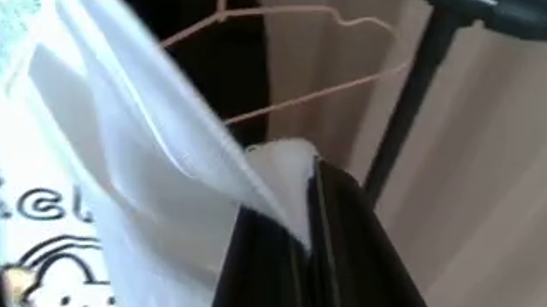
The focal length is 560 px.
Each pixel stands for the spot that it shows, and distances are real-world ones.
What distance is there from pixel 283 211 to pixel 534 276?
99.5 cm

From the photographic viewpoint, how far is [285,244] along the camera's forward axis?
0.104 metres

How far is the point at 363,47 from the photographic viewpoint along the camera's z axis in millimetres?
753

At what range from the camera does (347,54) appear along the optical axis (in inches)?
30.42

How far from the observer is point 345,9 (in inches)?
28.63

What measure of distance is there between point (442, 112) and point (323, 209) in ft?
2.375

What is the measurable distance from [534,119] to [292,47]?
1.092 feet

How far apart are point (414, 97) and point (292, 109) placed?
425 millimetres

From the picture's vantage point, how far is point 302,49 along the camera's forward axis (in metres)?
0.795

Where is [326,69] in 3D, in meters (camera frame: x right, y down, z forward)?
(0.073, -0.116, 0.805)

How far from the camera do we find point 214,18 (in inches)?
23.37

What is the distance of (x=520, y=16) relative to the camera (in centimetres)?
37.2

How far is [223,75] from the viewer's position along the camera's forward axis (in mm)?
645

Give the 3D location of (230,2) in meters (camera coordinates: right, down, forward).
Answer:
(-0.048, -0.163, 0.626)

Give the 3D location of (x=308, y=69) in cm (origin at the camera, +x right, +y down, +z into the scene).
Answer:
(4.7, -11.8, 81.6)

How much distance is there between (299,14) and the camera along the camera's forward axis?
0.755 m

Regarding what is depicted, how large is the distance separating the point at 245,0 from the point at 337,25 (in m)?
0.152
